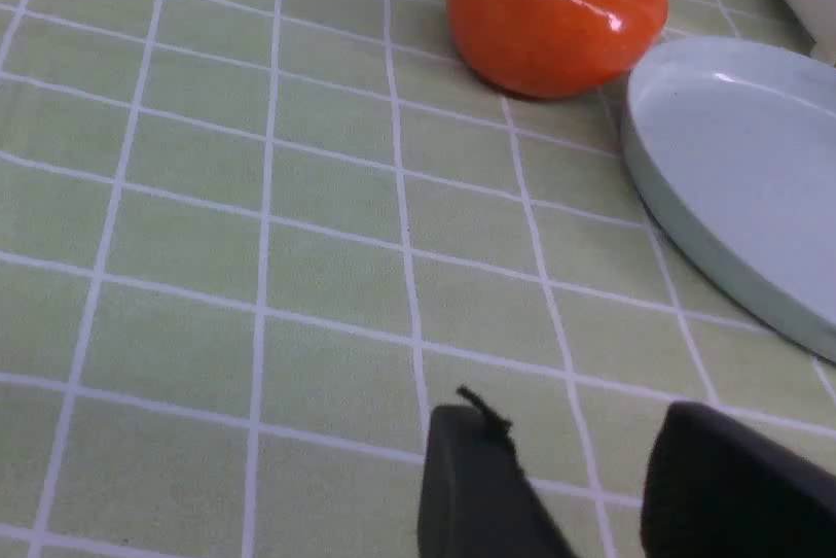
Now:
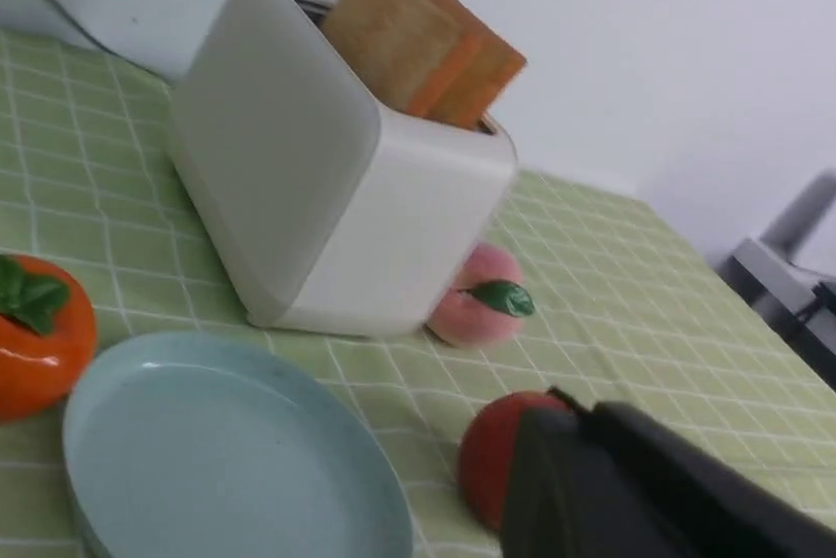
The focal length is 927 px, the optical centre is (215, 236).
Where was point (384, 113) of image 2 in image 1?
out of view
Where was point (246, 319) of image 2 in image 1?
[811, 53]
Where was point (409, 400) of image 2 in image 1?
out of view
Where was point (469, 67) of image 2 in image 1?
out of view
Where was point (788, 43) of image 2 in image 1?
out of view
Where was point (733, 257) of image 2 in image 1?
out of view
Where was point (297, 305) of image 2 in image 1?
out of view
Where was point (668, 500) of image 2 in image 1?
on the gripper
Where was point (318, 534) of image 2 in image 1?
out of view
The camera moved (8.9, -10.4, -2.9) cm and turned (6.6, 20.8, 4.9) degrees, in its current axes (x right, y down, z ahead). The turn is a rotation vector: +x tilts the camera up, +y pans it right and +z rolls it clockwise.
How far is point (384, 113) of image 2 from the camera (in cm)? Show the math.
Match in image 1: out of view, so can't triangulate
Depth by eye: about 50.4 cm
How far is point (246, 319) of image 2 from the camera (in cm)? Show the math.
Match in image 1: (811, 53)
Lens distortion: small
With the camera's turn undone = (811, 53) rotated by (-6.6, -20.8, -4.9) degrees = (395, 151)
Parallax in y = 151 - 319 = -168 px
Pixels from centre = 151 - 236 = -85 px
Depth = (focal length * move down - pixels from centre * move ahead) / parallax = (927 * (-10.4) - (-85) * (-2.9)) / (-168) = (-9640.8 - 246.5) / (-168) = -9887.3 / (-168) = 58.9 cm
